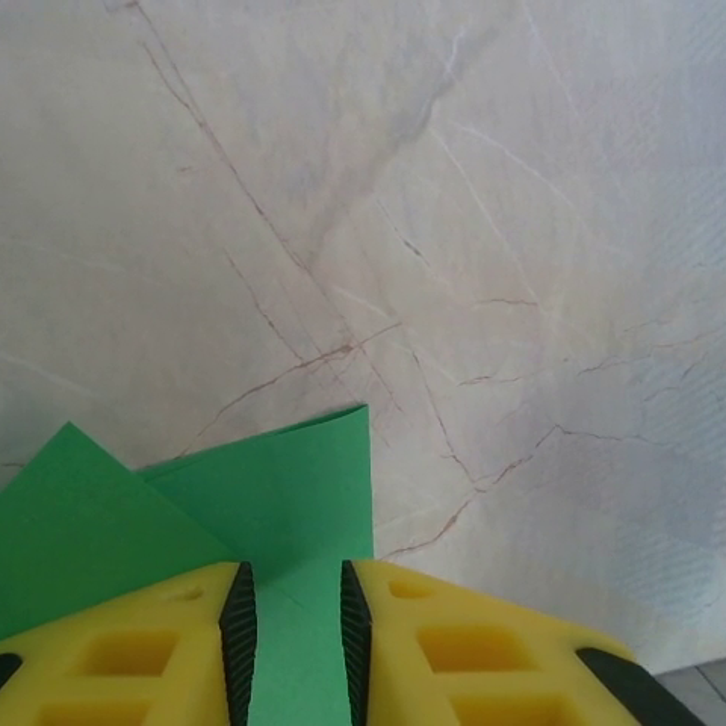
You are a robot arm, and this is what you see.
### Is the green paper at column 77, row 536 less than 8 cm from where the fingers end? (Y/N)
Y

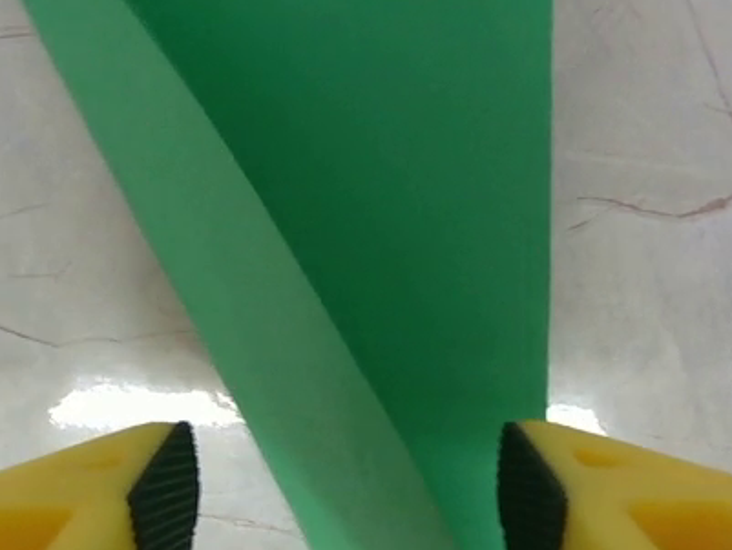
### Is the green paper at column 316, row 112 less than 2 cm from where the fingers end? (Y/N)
N

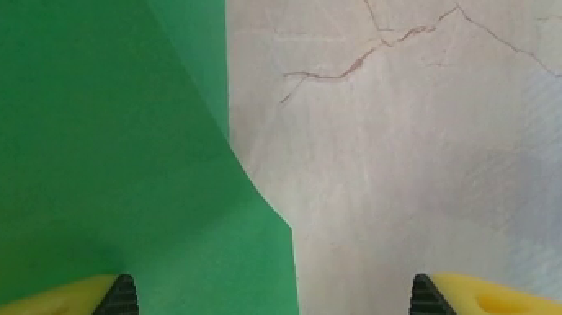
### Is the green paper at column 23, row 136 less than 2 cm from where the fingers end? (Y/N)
N

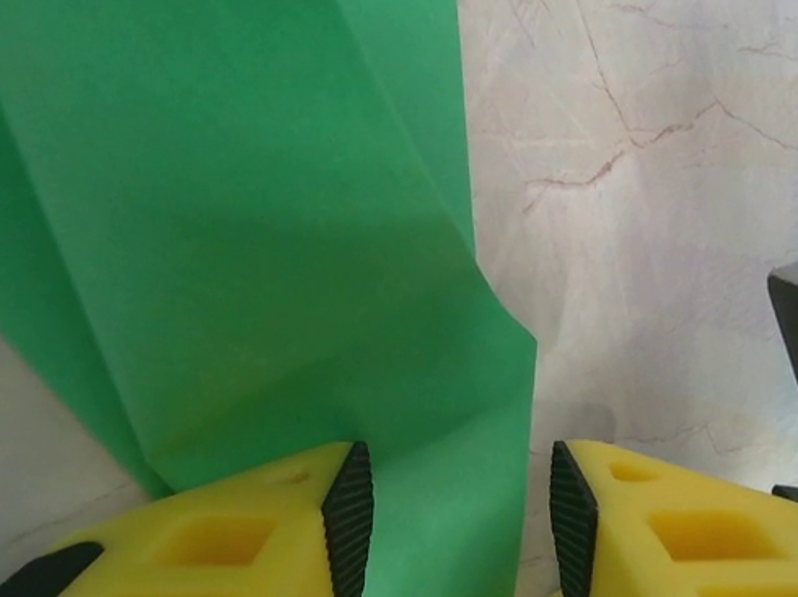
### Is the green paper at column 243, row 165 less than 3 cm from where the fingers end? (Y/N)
N

